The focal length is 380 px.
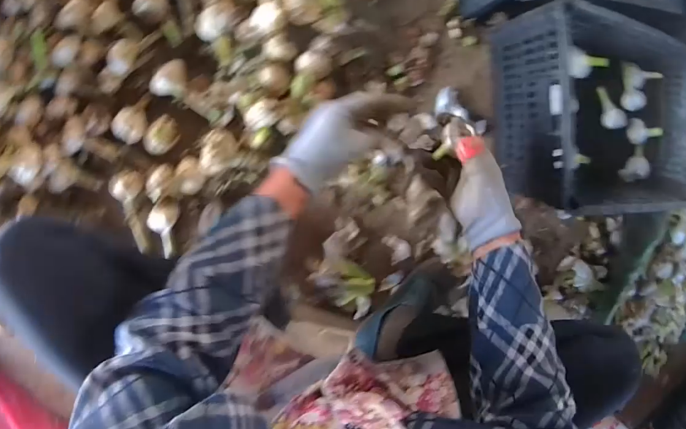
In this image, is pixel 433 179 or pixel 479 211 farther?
pixel 433 179

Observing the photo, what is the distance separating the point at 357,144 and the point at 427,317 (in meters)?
0.376

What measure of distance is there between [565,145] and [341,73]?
1.217 feet

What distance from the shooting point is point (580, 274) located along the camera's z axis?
0.700 metres

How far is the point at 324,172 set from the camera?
36.0 cm

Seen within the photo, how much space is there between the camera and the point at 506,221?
0.383 meters

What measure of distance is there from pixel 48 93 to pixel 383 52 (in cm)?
59.7

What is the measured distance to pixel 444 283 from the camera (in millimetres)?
681

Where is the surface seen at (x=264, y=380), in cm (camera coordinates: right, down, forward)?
(-8.7, 19.5, 40.7)

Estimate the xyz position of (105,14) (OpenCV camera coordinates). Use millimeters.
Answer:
(-407, -356, 503)

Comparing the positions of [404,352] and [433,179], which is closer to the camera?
[433,179]

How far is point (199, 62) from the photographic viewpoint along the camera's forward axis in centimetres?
58.8

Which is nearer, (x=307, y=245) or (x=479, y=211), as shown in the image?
(x=479, y=211)

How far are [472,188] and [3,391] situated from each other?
4.151 ft

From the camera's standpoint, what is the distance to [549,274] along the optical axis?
73.3 cm

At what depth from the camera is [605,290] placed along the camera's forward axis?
682 mm

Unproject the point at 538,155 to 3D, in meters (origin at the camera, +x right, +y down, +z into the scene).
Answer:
(0.301, -0.085, 0.519)

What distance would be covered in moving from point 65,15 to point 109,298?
49.3 cm

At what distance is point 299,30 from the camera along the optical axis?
1.808ft

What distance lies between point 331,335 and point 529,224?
17.91 inches

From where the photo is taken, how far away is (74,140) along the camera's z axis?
0.528m
